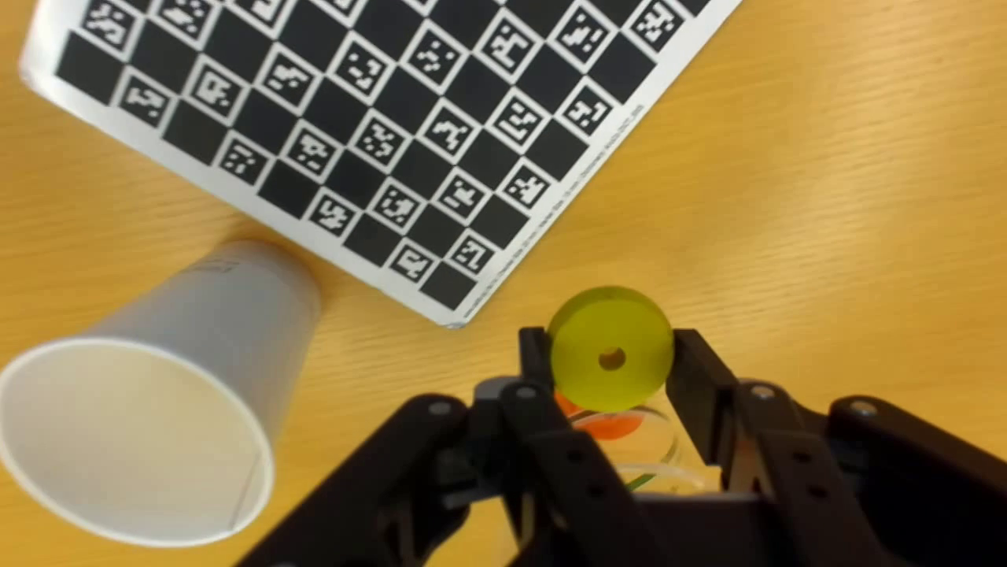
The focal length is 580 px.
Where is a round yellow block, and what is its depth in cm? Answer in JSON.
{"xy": [609, 347], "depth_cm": 16.1}
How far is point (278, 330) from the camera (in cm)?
22.2
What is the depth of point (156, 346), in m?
0.17
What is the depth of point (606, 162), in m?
0.25
